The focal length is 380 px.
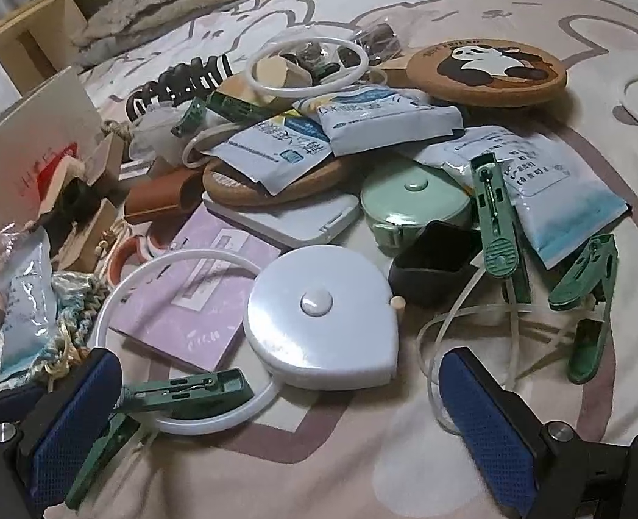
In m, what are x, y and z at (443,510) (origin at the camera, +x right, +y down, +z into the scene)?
(0.034, 0.065, 0.079)

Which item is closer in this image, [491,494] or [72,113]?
[491,494]

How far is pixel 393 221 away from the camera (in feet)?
0.471

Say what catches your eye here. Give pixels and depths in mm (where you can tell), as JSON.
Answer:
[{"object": "white round tape measure", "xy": [321, 318], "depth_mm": 119}, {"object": "purple notebook", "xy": [192, 293], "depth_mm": 160}, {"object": "white ring", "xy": [130, 282]}, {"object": "panda coaster", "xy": [491, 67], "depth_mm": 170}, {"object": "mint round case", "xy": [412, 196], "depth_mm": 148}]

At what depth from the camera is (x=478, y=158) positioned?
129 millimetres

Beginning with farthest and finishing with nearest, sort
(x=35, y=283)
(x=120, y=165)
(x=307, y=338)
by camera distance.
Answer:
(x=120, y=165)
(x=35, y=283)
(x=307, y=338)

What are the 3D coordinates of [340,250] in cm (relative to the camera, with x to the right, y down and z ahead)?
(0.8, -0.3, 13.7)

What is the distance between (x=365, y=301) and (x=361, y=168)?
7.7 cm

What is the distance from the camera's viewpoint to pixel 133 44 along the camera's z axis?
2.562 ft

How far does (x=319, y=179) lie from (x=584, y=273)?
11.5cm

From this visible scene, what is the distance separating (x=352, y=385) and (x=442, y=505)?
4.6 centimetres

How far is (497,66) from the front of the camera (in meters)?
0.170

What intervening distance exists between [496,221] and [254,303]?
0.084m

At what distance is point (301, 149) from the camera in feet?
0.584

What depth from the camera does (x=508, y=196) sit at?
0.113 metres

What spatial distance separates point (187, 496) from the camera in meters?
0.102

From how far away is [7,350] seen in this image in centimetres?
17.2

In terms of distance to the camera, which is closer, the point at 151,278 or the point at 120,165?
the point at 151,278
